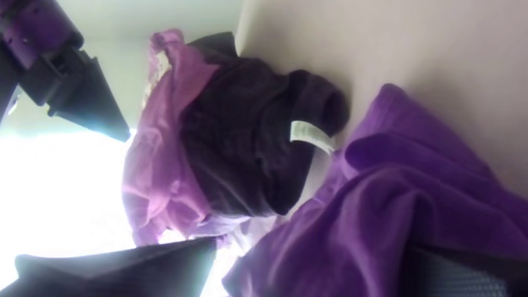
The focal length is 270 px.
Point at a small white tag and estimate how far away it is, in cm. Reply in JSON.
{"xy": [305, 133], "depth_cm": 21.9}
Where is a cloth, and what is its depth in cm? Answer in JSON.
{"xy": [295, 266], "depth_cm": 9.5}
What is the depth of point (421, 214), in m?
0.093
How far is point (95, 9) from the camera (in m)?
1.002
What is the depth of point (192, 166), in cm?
25.1
